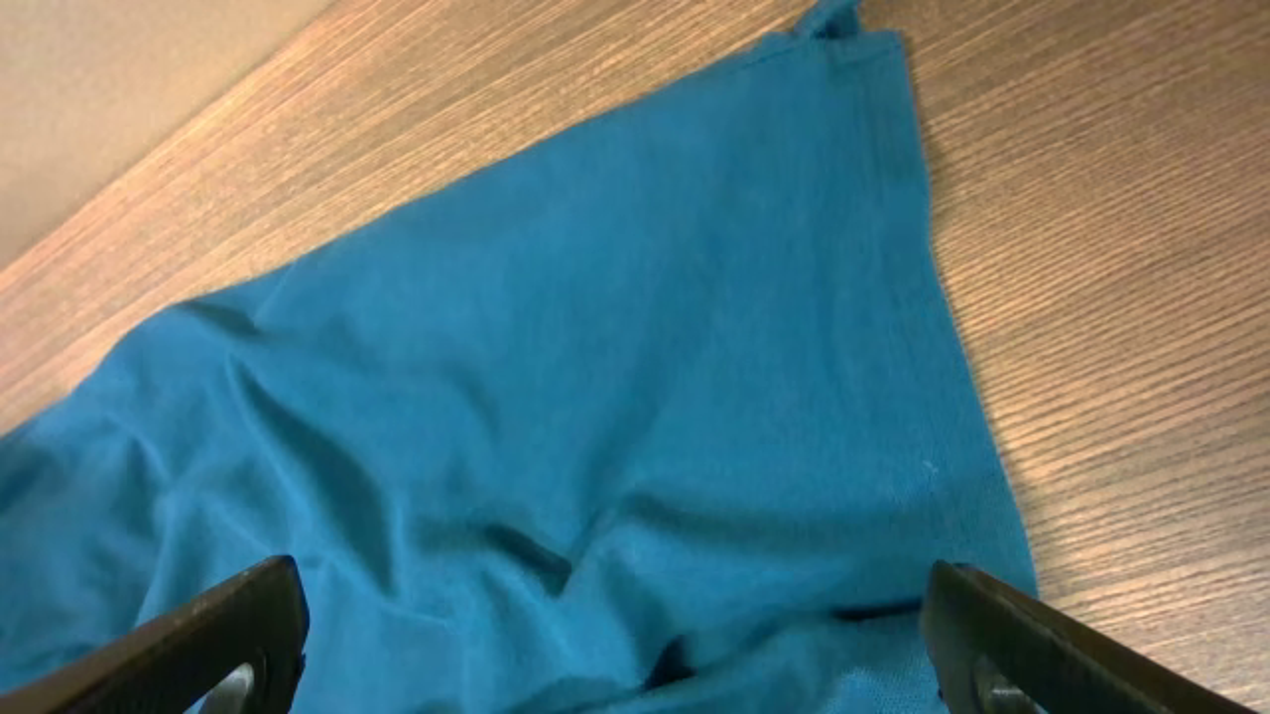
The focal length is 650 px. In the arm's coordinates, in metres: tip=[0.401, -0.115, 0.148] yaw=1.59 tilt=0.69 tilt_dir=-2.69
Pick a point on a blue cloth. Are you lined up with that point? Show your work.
Blue cloth: pixel (584, 415)
Where the gripper would land if it went straight down: (768, 525)
Offset right in the image ≈ -0.076 m
Offset up in the image ≈ 0.043 m
Image right, in the arm's axes = (cos(yaw), sin(yaw)) = (cos(1.59), sin(1.59)) = (-0.019, 1.000)
Image up, in the arm's axes = (-sin(yaw), cos(yaw)) = (-1.000, -0.019)
Move = offset right · image right + offset up · image up = -0.076 · (-0.019, 1.000) + 0.043 · (-1.000, -0.019) = (-0.042, -0.077) m
New position = tip + move = (0.401, -0.115) + (-0.042, -0.077) = (0.359, -0.192) m
Distance to move = √((-0.042)² + (-0.077)²) = 0.088 m
Lined up (within 0.02 m)? 0.088 ≥ 0.02, so no
